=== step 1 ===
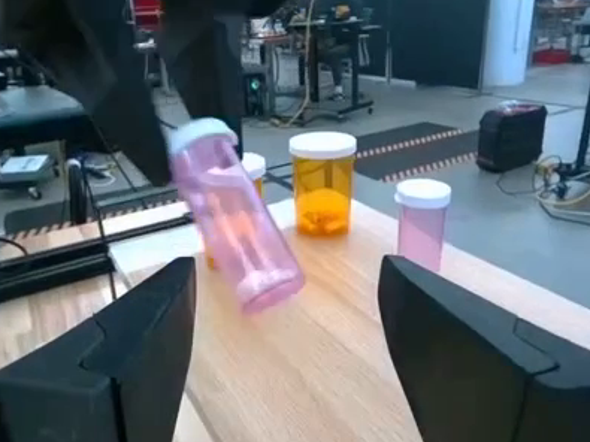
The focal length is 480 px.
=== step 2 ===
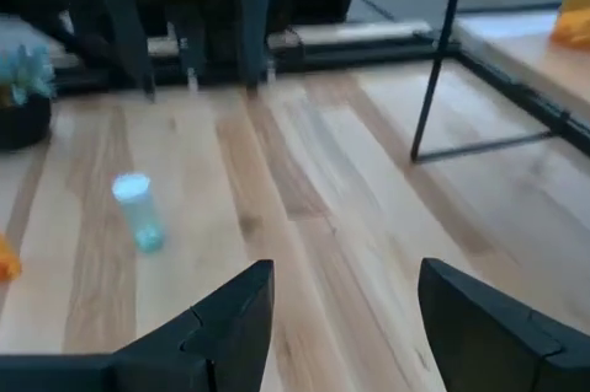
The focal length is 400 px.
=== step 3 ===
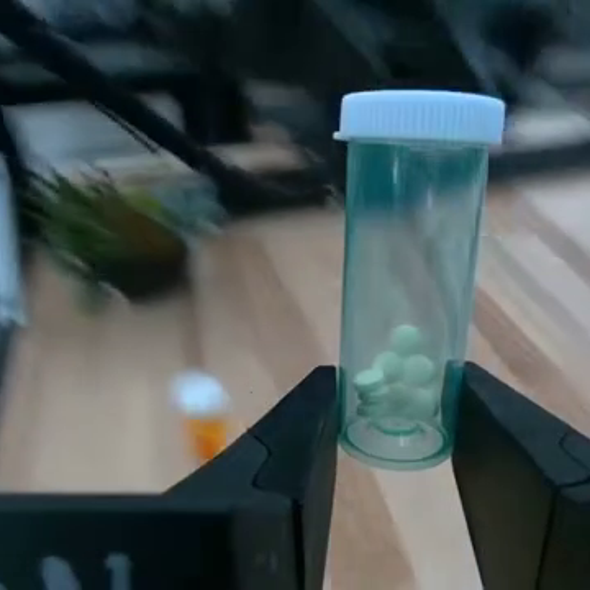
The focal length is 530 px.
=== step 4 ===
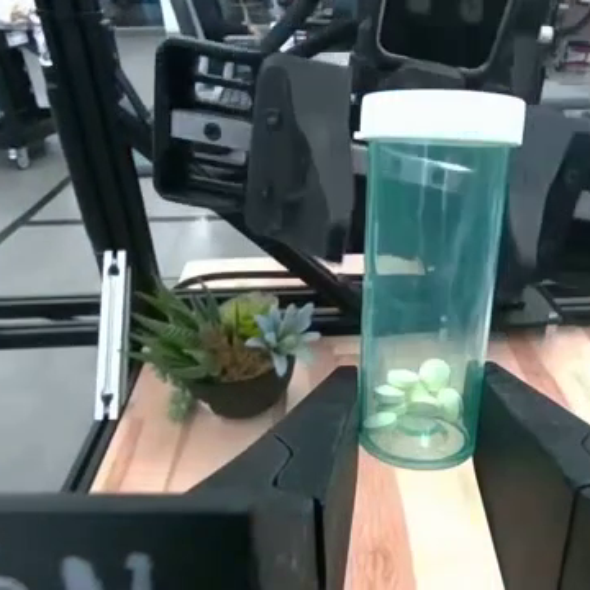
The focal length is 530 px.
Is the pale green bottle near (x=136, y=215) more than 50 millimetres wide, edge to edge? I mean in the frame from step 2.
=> no
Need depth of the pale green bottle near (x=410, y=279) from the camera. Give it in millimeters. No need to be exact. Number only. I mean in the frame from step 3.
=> 91
